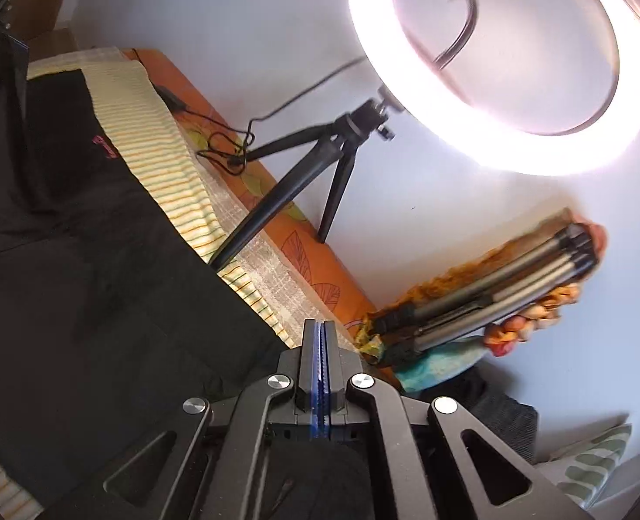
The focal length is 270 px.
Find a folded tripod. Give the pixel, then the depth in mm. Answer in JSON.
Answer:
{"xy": [501, 298], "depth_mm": 229}

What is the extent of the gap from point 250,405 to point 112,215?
211mm

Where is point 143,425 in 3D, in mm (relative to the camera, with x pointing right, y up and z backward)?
(-122, -116, -131)

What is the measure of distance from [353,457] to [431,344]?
14.8cm

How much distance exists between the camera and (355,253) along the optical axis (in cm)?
36.2

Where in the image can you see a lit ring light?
[501,72]

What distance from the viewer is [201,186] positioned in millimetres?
257

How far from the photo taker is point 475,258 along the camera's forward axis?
27.6 cm

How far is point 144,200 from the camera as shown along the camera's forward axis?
208mm

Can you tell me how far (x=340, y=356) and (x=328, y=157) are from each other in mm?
172

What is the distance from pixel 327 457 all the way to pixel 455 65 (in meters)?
0.351

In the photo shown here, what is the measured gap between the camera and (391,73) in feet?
0.522

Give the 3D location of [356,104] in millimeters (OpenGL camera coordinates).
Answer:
(42, 177, -269)

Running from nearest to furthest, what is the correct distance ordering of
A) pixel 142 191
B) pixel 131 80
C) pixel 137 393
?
1. pixel 137 393
2. pixel 142 191
3. pixel 131 80

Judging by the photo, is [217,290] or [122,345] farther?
[217,290]

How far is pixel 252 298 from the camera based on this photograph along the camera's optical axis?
0.249 metres

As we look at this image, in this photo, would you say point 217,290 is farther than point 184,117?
No

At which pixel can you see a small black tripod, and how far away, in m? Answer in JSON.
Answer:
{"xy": [305, 177], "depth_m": 0.220}

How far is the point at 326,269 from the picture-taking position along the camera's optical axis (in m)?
0.351

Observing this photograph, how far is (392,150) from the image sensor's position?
0.898ft
